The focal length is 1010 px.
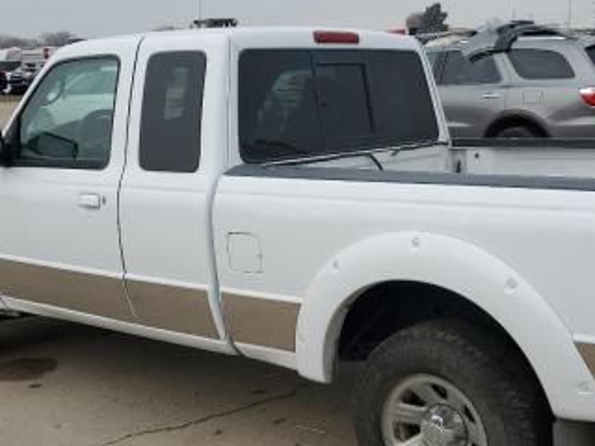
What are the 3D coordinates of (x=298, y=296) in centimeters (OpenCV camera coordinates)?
(0, 29, 392)

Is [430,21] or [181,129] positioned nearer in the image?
[181,129]

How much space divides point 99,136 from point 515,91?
6.70 metres

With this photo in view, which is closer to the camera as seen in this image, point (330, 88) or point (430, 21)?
point (330, 88)

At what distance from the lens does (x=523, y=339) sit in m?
3.24

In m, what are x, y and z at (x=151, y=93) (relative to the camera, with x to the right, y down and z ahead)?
(-0.64, -0.57, 4.57)

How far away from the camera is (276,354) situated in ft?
13.5

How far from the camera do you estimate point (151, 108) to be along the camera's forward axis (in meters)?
4.56

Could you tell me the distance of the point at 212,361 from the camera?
5933mm

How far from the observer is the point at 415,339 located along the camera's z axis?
3606mm

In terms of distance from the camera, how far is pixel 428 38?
13.0 metres

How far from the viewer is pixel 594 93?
1016 cm

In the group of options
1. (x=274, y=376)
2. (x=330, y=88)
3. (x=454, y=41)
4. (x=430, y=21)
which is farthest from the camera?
(x=430, y=21)

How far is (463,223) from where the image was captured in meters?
3.36

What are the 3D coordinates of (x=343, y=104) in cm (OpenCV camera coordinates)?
(22, -55, 478)

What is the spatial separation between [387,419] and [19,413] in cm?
230

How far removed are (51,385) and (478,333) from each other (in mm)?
2998

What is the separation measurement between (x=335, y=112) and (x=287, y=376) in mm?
1652

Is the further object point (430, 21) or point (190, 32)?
point (430, 21)

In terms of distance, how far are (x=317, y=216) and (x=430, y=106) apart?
1.68m

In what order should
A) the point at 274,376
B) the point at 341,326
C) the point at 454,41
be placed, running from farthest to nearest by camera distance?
the point at 454,41 → the point at 274,376 → the point at 341,326

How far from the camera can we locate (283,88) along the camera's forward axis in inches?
178

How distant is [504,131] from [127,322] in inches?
271
